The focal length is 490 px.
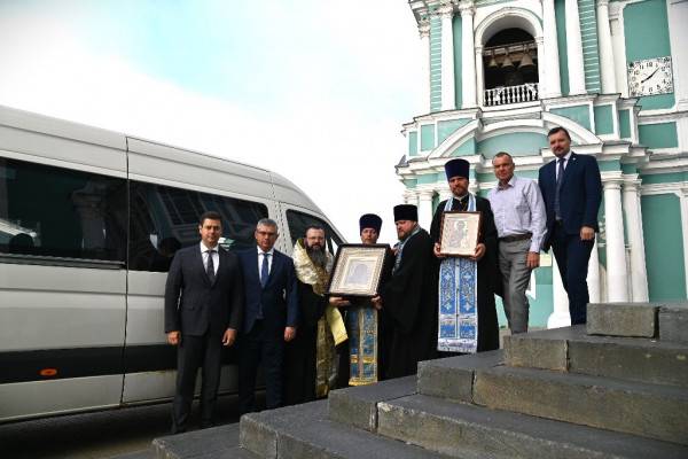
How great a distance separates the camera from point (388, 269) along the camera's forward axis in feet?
15.4

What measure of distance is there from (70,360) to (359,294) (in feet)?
7.74

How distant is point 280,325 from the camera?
175 inches

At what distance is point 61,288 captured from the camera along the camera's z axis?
348 centimetres

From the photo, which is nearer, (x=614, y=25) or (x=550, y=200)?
(x=550, y=200)

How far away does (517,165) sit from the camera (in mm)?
14711

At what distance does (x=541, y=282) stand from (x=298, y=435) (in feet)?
42.5

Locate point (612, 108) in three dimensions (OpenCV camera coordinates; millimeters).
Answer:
(7906, -3557, 14391)

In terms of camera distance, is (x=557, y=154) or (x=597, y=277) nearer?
(x=557, y=154)

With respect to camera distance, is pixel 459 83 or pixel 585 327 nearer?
pixel 585 327

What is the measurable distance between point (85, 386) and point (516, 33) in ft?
59.3

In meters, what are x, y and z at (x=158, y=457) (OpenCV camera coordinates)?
(-1.15, 1.41, 3.03)

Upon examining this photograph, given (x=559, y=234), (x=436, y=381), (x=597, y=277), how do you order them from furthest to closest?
1. (x=597, y=277)
2. (x=559, y=234)
3. (x=436, y=381)

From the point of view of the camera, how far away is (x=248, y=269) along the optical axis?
4426mm

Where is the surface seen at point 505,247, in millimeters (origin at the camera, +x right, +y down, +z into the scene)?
(1466, 162, 4453)

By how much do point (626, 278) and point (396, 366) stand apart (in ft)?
38.1

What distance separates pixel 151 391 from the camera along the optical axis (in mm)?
4012

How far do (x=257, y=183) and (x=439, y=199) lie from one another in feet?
37.5

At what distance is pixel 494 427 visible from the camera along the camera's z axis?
2.29 metres

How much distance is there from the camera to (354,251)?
477 centimetres

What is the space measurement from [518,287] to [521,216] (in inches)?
25.4

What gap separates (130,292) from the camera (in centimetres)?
386

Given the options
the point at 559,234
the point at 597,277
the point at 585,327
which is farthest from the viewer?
the point at 597,277
